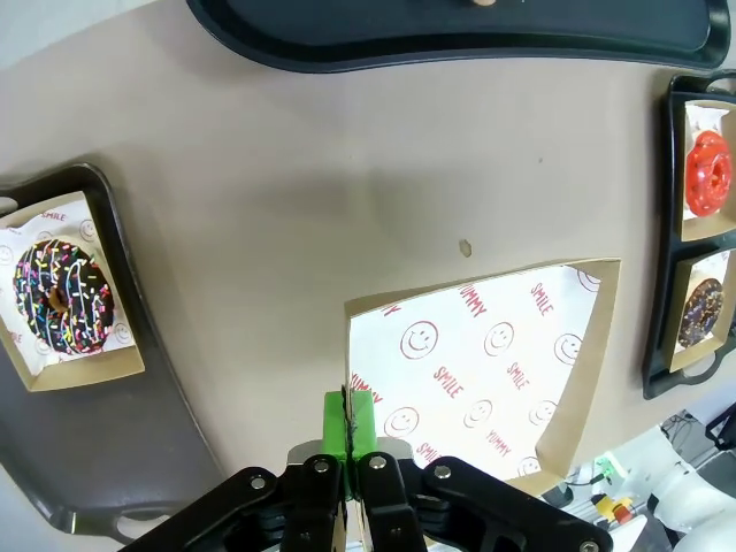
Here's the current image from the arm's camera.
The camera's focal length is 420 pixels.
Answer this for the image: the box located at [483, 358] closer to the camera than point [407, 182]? yes
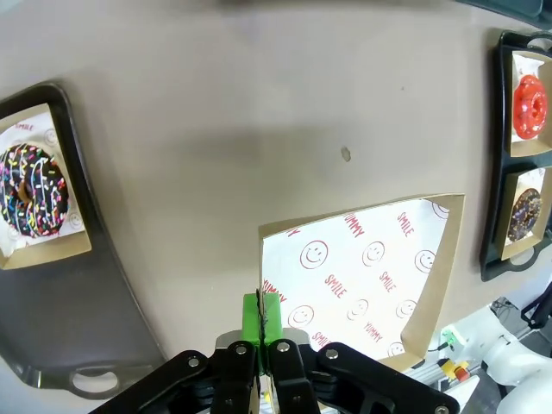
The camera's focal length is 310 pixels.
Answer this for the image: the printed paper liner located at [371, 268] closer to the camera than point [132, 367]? yes
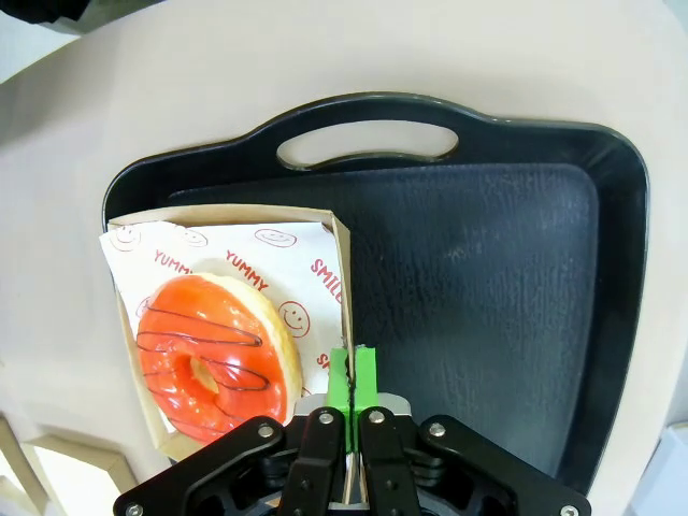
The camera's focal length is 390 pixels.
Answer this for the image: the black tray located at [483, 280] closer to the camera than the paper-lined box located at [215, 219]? no
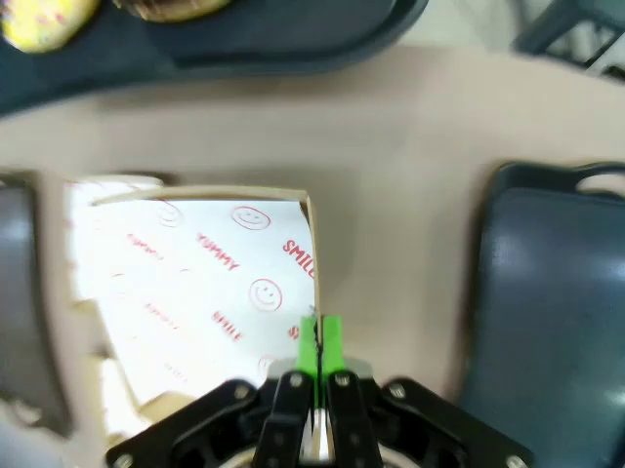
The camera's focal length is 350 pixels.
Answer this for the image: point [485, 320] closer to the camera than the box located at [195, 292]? no
